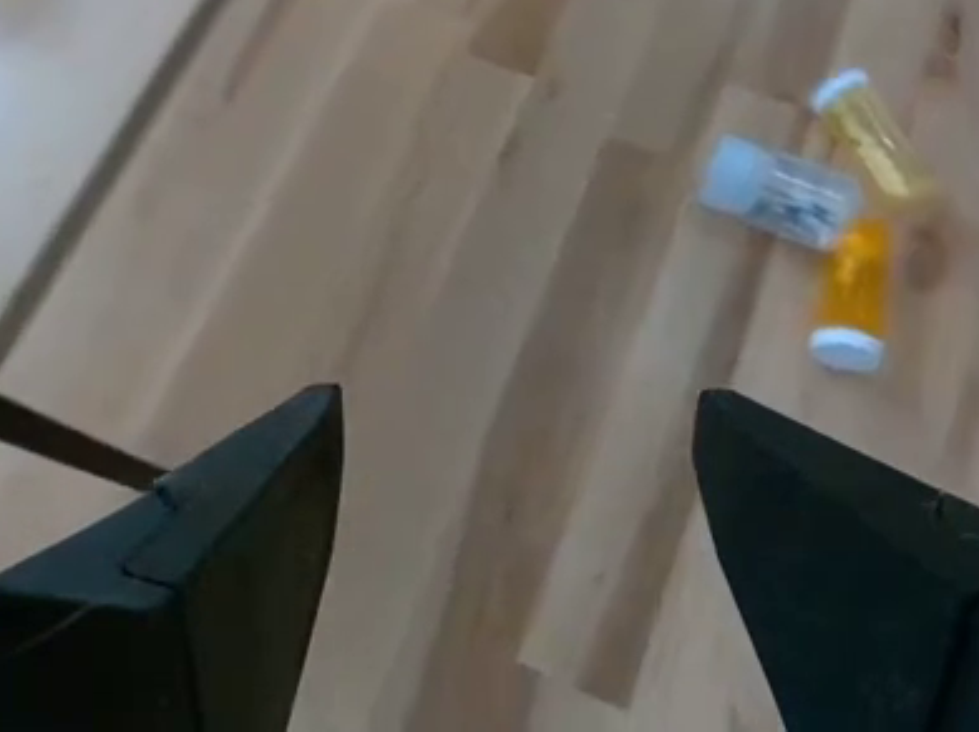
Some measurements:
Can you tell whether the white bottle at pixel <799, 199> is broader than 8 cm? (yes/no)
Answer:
no
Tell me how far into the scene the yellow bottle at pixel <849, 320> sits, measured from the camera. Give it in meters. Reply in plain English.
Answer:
The yellow bottle at pixel <849, 320> lies at roughly 0.334 m from the camera.
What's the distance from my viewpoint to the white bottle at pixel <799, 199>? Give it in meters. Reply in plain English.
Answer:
The distance between the lens and the white bottle at pixel <799, 199> is 0.355 m.
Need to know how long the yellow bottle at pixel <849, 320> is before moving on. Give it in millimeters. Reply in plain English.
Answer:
The object referred to as the yellow bottle at pixel <849, 320> is roughly 64 mm long.
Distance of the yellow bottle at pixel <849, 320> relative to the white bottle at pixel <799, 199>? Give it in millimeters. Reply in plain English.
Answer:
Straight-line distance, the white bottle at pixel <799, 199> to the yellow bottle at pixel <849, 320>: 57 mm.
